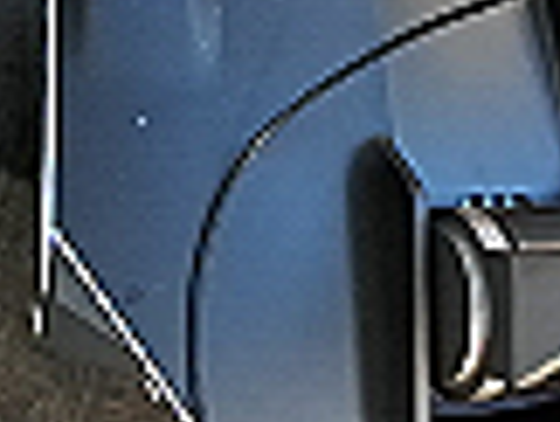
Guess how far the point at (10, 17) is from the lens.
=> 71.4 centimeters
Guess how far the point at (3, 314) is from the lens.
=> 71.7 centimeters
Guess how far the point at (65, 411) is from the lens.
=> 72.9 centimeters
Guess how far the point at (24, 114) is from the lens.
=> 71.6 centimeters
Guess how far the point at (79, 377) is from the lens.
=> 72.8 centimeters
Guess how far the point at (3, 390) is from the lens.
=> 71.8 centimeters
